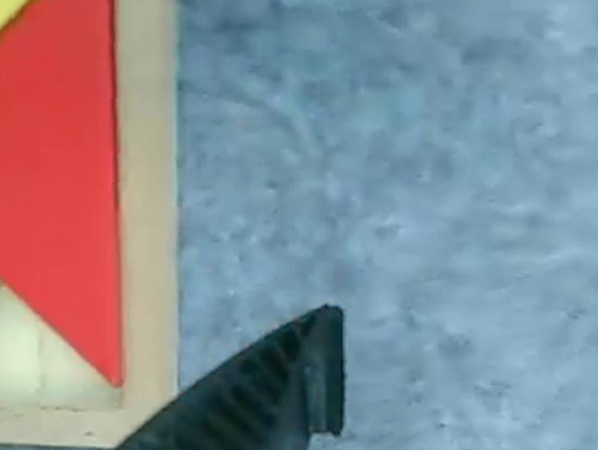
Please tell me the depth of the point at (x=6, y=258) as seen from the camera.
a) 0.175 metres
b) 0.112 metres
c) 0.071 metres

a)

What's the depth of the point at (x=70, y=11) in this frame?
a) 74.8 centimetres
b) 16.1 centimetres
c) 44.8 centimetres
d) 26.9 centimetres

b)

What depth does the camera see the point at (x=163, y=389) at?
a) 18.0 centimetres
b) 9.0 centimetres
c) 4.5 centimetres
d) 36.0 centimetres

a)

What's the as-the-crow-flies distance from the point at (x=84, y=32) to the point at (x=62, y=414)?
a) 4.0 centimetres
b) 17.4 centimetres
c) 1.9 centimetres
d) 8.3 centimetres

d)

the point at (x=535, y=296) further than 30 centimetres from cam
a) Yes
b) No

b)

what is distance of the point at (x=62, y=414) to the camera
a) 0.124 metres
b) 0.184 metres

b)

